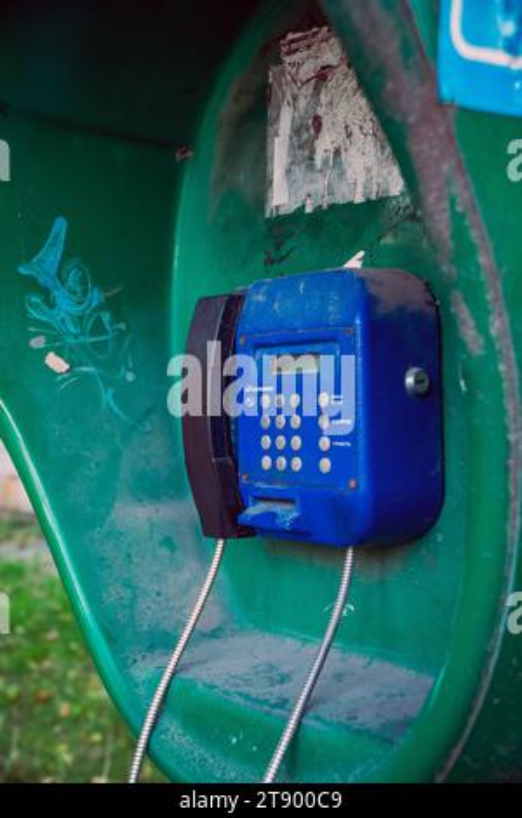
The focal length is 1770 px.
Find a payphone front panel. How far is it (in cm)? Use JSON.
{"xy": [341, 406], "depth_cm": 165.6}
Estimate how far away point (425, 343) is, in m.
1.673
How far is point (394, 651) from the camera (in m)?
1.772
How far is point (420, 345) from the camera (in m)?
1.669
